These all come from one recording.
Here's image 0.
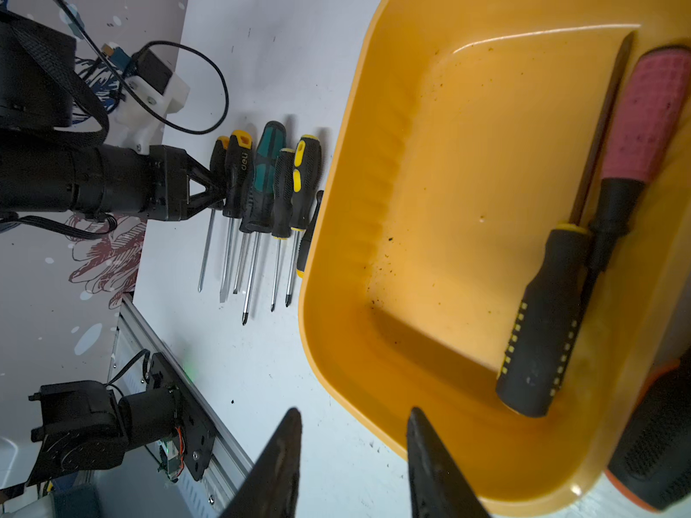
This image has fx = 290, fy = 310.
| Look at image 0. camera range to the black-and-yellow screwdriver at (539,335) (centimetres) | 14.2 |
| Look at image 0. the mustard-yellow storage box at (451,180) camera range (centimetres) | 20.0 |
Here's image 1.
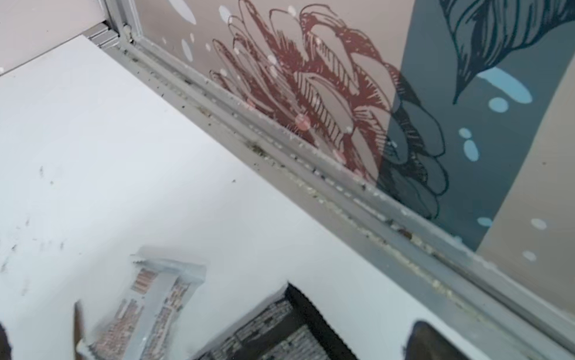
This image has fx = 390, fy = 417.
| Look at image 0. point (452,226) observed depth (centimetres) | 19.7 |
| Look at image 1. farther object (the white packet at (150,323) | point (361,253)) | point (361,253) |
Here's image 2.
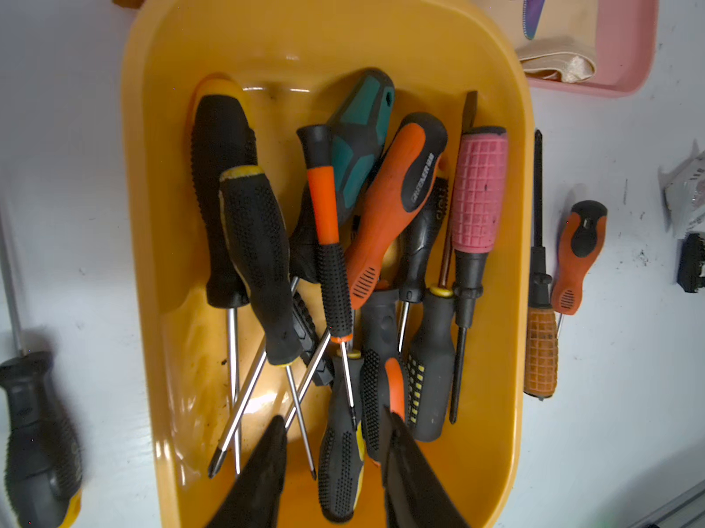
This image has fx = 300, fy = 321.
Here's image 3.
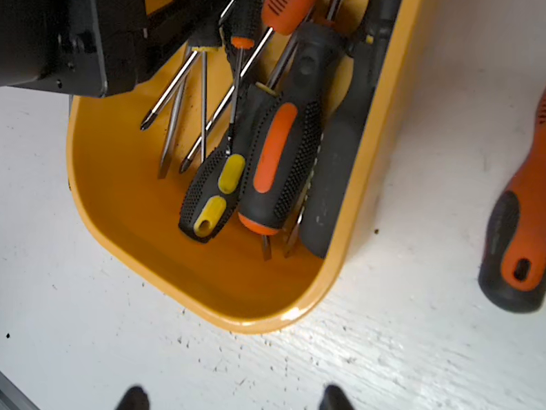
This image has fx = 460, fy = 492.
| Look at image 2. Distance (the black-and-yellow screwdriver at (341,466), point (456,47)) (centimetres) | 19.6 |
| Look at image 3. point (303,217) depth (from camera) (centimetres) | 21.9 |
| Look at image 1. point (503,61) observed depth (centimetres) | 26.1 |
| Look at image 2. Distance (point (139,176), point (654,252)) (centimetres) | 41.5 |
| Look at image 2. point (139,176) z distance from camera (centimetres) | 8.4 |
